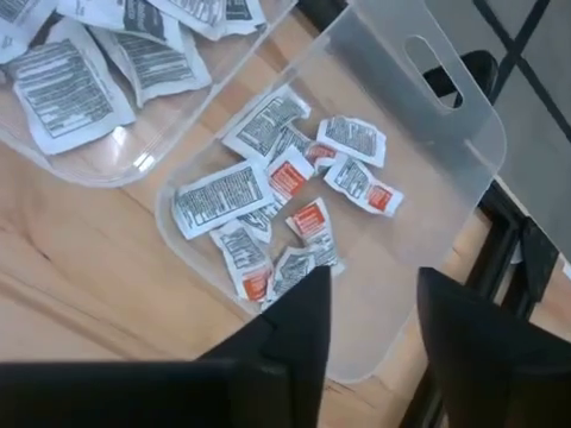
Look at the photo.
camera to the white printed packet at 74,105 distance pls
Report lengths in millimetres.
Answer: 196
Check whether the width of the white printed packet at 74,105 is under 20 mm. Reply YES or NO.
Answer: NO
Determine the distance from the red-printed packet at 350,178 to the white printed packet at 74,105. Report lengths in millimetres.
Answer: 168
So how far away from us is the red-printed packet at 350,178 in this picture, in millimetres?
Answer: 278
